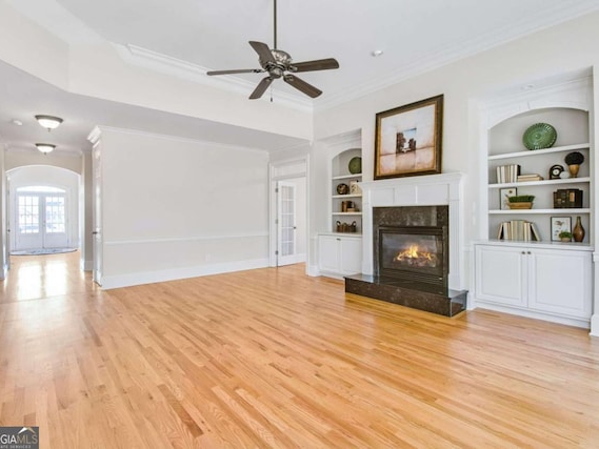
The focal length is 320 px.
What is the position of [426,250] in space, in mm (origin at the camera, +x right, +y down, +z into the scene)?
(1917, 395, 4692)

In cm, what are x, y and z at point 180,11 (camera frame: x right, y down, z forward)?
(-131, -235, 352)

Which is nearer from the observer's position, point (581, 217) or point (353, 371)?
point (353, 371)

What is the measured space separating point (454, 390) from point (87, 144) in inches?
316

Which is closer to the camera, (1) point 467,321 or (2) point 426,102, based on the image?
(1) point 467,321

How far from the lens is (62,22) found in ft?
12.1

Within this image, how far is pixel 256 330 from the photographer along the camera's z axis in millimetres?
3543

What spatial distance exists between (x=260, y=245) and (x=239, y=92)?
368 cm

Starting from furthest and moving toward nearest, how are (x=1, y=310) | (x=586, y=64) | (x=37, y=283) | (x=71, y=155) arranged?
(x=71, y=155) > (x=37, y=283) > (x=1, y=310) > (x=586, y=64)

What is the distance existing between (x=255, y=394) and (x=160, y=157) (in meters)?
5.32

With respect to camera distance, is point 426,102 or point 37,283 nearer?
point 426,102

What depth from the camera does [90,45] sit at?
4.12 metres

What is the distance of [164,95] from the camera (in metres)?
4.78

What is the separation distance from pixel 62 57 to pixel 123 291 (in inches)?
139

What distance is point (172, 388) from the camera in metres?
2.37

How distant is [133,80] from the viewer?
451 centimetres

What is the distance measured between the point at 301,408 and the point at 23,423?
172 centimetres

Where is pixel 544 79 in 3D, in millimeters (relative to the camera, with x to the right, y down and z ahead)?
(2899, -1715, 3649)

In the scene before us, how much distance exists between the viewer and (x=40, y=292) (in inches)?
214

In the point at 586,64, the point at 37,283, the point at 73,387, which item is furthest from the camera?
the point at 37,283

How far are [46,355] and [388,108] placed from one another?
5.37 m

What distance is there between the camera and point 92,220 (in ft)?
25.2

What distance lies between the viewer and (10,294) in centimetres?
530
